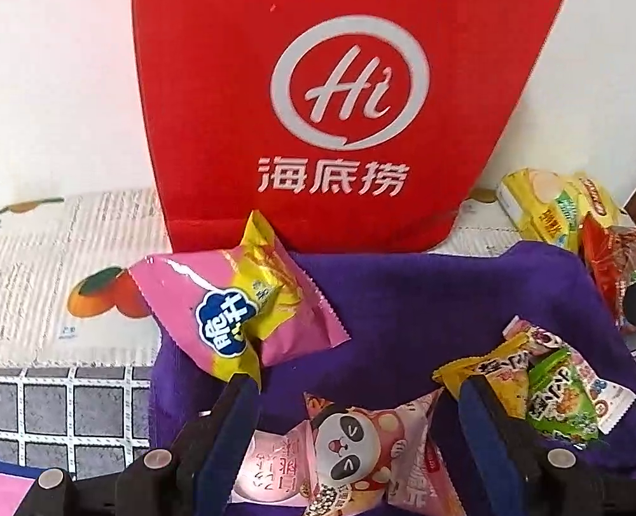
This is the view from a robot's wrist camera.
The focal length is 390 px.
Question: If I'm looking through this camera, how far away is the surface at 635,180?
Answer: I'd say 48.3 centimetres.

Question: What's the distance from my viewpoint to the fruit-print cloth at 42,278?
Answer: That's 26.9 centimetres.

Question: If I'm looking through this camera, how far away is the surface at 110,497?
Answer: The depth is 6.3 centimetres.

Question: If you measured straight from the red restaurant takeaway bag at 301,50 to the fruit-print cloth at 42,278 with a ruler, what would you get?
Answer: I get 26.9 centimetres.

